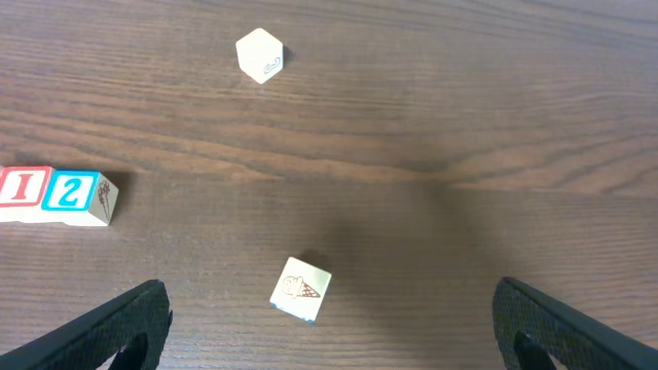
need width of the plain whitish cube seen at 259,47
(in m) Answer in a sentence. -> The plain whitish cube seen at 259,47 has a width of 0.045 m.
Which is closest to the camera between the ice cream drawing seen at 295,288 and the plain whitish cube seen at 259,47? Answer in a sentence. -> The ice cream drawing seen at 295,288 and the plain whitish cube seen at 259,47 differ in depth, and the closer of them is the ice cream drawing.
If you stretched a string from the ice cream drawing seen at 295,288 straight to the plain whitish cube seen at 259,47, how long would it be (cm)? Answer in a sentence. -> The distance from the ice cream drawing seen at 295,288 to the plain whitish cube seen at 259,47 is 20.4 cm.
